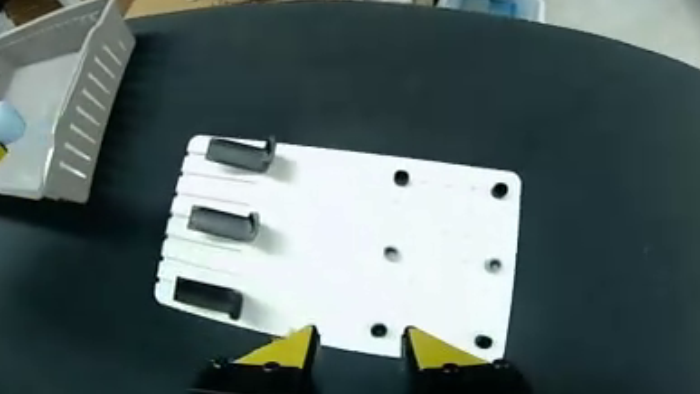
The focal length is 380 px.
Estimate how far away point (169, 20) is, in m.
0.402
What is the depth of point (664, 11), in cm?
124.4
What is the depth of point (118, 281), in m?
0.310
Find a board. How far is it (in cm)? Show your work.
Position in the image: (445, 232)
Endpoints: (327, 346), (351, 150)
Apparent span = √((351 - 327)² + (346 - 150)²) = 197 px
Actual span ≈ 16.0 cm
Distance from the camera = focal length · actual span / apparent span = 380 · 16.0 / 197 = 30.9 cm
